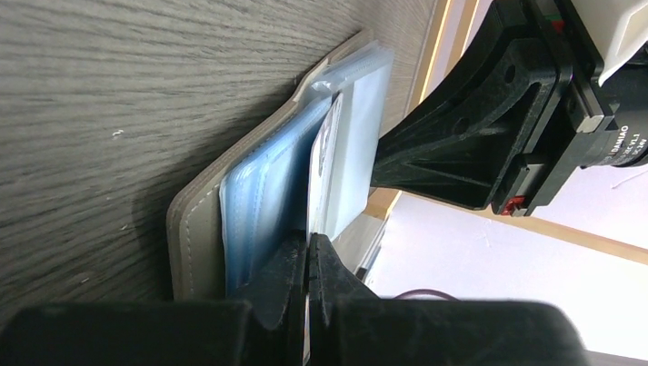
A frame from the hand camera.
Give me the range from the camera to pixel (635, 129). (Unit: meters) 0.175 m.
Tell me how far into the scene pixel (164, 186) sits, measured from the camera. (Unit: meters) 0.083 m.
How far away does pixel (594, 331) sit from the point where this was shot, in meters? 0.635 m.
